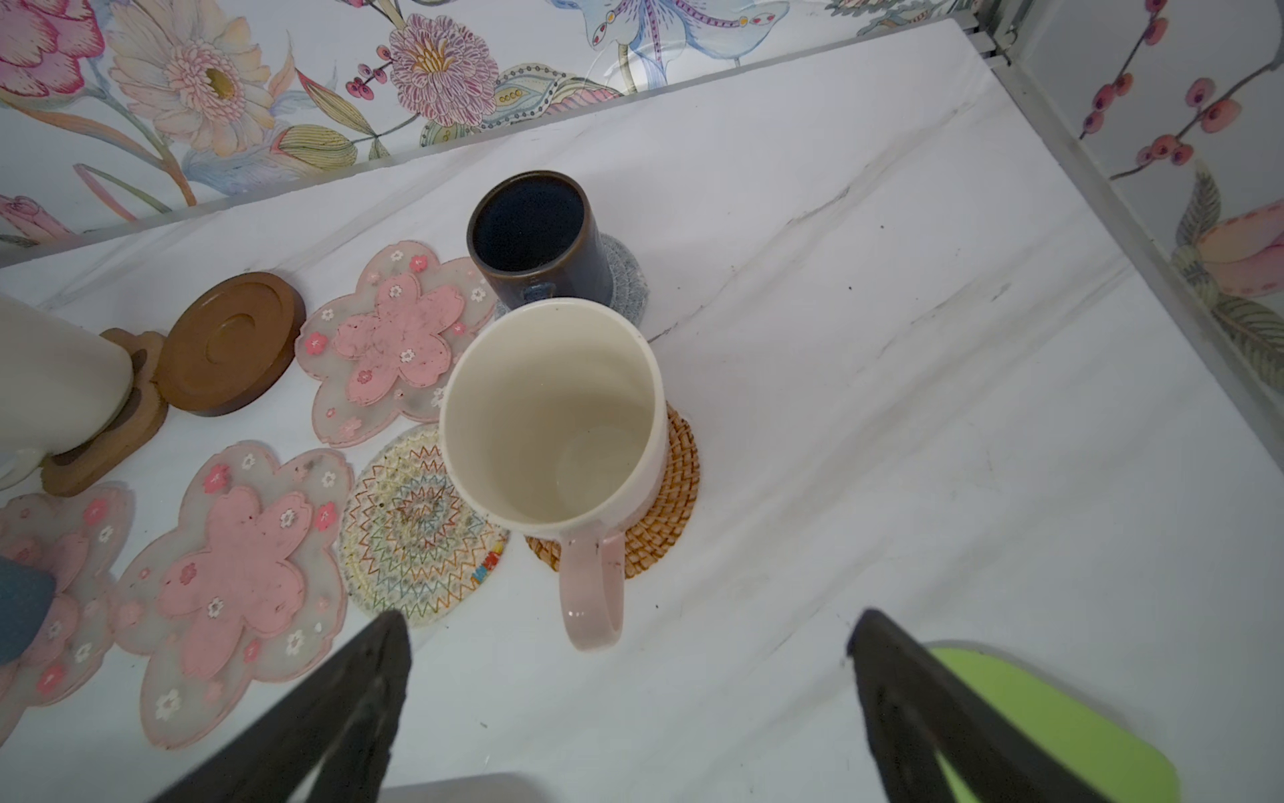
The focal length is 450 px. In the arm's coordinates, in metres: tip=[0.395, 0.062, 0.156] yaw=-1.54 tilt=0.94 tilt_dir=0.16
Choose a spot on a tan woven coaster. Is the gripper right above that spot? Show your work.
Tan woven coaster: pixel (677, 487)
Where the gripper would land: (670, 623)
Offset right in the image ≈ 0.008 m
Offset up in the image ≈ 0.061 m
Image right, in the arm's axes = (cos(yaw), sin(yaw)) = (cos(-1.54), sin(-1.54)) = (0.031, -1.000)
Image up, in the arm's axes = (-sin(yaw), cos(yaw)) = (1.000, 0.031)
Move = offset right × image right + offset up × image up = 0.008 × (0.031, -1.000) + 0.061 × (1.000, 0.031) = (0.061, -0.006) m
Target = tip + move = (0.395, 0.062) + (0.061, -0.006) = (0.456, 0.056) m
Distance to move = √(0.061² + (-0.006)²) = 0.061 m
Lined up (within 0.02 m)? 0.061 ≥ 0.02, so no
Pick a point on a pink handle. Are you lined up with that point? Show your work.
Pink handle: pixel (593, 596)
Where the gripper would land: (670, 623)
Offset right in the image ≈ -0.017 m
Offset up in the image ≈ 0.009 m
Image right, in the arm's axes = (cos(yaw), sin(yaw)) = (cos(-1.54), sin(-1.54)) = (0.031, -1.000)
Image up, in the arm's axes = (-sin(yaw), cos(yaw)) = (1.000, 0.031)
Move = offset right × image right + offset up × image up = -0.017 × (0.031, -1.000) + 0.009 × (1.000, 0.031) = (0.008, 0.017) m
Target = tip + move = (0.395, 0.062) + (0.008, 0.017) = (0.403, 0.079) m
Distance to move = √(0.008² + 0.017²) = 0.019 m
Lined up (within 0.02 m)? 0.019 < 0.02, so yes
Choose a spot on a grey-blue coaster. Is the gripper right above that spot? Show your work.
Grey-blue coaster: pixel (624, 279)
Where the gripper would land: (670, 623)
Offset right in the image ≈ -0.019 m
Offset up in the image ≈ 0.191 m
Image right, in the arm's axes = (cos(yaw), sin(yaw)) = (cos(-1.54), sin(-1.54)) = (0.031, -1.000)
Image up, in the arm's axes = (-sin(yaw), cos(yaw)) = (1.000, 0.031)
Move = offset right × image right + offset up × image up = -0.019 × (0.031, -1.000) + 0.191 × (1.000, 0.031) = (0.190, 0.025) m
Target = tip + move = (0.395, 0.062) + (0.190, 0.025) = (0.585, 0.087) m
Distance to move = √(0.190² + 0.025²) = 0.192 m
Lined up (within 0.02 m)? 0.192 ≥ 0.02, so no
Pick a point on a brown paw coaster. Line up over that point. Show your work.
Brown paw coaster: pixel (105, 445)
Where the gripper would land: (670, 623)
Offset right in the image ≈ -0.394 m
Offset up in the image ≈ 0.107 m
Image right, in the arm's axes = (cos(yaw), sin(yaw)) = (cos(-1.54), sin(-1.54)) = (0.031, -1.000)
Image up, in the arm's axes = (-sin(yaw), cos(yaw)) = (1.000, 0.031)
Move = offset right × image right + offset up × image up = -0.394 × (0.031, -1.000) + 0.107 × (1.000, 0.031) = (0.095, 0.397) m
Target = tip + move = (0.395, 0.062) + (0.095, 0.397) = (0.490, 0.459) m
Distance to move = √(0.095² + 0.397²) = 0.408 m
Lined up to begin with (within 0.02 m)? 0.408 ≥ 0.02, so no
